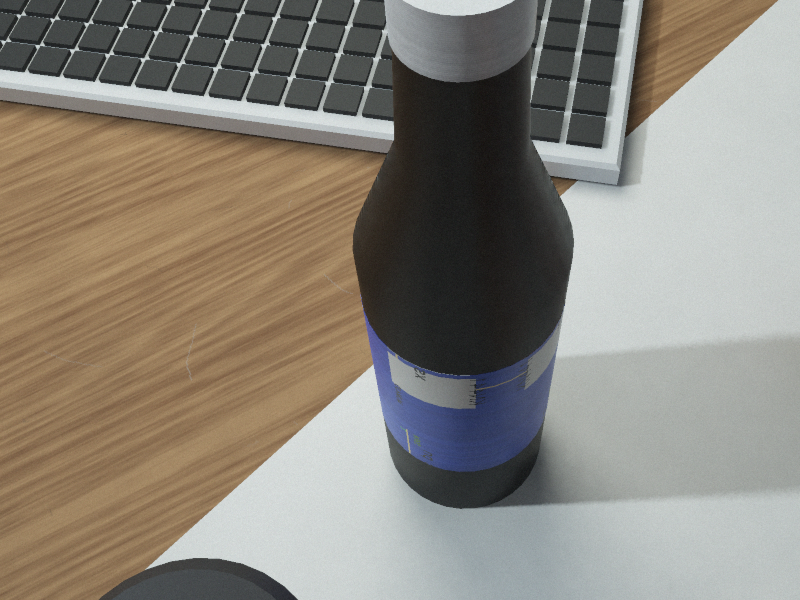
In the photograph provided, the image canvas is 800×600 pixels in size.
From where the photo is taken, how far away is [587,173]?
0.430 metres

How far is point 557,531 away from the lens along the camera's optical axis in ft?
1.167

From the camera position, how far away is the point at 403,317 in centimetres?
24.6

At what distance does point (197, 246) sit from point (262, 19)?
128 millimetres

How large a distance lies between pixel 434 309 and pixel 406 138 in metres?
0.049

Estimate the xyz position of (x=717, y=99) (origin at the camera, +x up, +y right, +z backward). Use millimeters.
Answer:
(96, 152, -457)

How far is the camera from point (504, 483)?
1.143 feet

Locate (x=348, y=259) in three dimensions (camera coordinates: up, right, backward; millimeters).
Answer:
(18, -23, -424)

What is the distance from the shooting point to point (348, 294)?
16.31 inches

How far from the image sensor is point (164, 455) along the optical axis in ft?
1.250

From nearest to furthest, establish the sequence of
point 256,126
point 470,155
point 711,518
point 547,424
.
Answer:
point 470,155 < point 711,518 < point 547,424 < point 256,126

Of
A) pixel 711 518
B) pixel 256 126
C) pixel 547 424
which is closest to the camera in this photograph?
pixel 711 518

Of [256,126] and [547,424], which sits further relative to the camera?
[256,126]

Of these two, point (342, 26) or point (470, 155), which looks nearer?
point (470, 155)

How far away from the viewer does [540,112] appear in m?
0.438

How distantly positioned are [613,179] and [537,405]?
0.524ft

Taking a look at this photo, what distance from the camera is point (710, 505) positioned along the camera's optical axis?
0.357 meters

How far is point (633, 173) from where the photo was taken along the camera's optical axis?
438 mm

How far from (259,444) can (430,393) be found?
126 mm

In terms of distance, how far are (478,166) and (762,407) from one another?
221 millimetres

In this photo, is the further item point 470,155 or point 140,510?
point 140,510

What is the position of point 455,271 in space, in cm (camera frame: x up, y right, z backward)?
(0.7, 1.3, -23.1)

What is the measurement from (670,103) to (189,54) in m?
0.235
